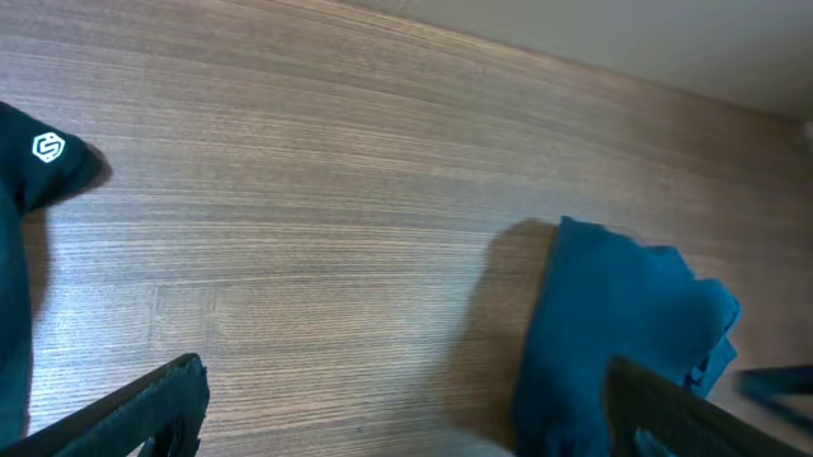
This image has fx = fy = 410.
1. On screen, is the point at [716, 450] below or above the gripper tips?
below
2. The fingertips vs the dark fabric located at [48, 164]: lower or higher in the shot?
lower
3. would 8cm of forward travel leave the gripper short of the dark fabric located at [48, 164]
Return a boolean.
true
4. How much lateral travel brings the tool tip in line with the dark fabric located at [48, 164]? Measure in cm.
23.3 to the left
